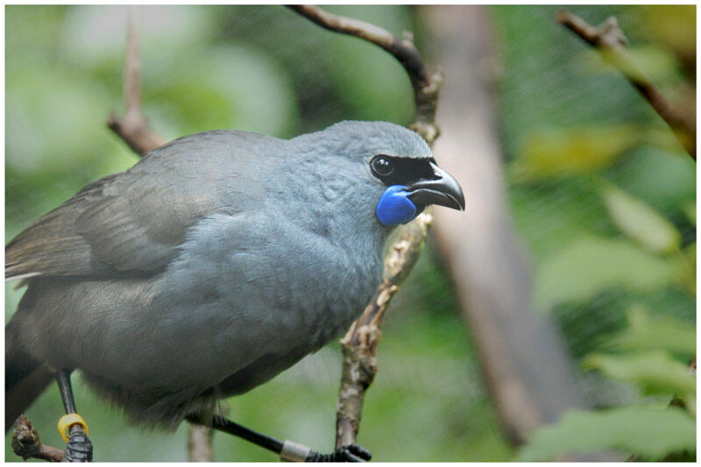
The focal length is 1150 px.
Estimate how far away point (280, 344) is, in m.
0.637
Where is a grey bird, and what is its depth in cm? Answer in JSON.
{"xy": [212, 265], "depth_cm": 62.3}
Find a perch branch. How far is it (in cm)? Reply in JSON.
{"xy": [372, 330], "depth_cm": 70.1}
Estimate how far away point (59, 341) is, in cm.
67.2
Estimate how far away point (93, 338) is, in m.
0.653
